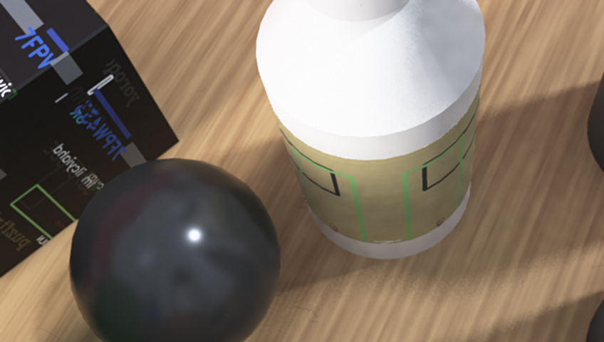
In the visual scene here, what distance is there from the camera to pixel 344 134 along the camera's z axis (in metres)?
0.19

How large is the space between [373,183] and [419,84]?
1.52 inches

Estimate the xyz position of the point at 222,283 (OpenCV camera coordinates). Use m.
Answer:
(-0.023, 0.032, 0.213)

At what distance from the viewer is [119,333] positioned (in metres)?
0.22

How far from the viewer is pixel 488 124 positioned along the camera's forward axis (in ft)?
0.93

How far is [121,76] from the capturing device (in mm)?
255

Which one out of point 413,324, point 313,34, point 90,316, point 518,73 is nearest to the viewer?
point 313,34

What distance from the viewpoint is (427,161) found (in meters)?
0.21

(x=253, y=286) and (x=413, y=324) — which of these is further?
(x=413, y=324)

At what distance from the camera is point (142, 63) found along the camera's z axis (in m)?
0.32

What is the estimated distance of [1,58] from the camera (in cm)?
23.5

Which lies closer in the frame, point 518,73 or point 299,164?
point 299,164

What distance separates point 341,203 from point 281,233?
52 millimetres

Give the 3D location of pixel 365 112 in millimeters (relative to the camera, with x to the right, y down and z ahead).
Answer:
(16, -15, 186)

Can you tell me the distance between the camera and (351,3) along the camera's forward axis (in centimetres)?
16.8

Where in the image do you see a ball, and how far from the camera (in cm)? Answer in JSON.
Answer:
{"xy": [174, 256], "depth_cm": 20.9}

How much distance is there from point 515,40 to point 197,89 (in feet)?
0.43

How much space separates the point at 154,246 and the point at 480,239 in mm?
118
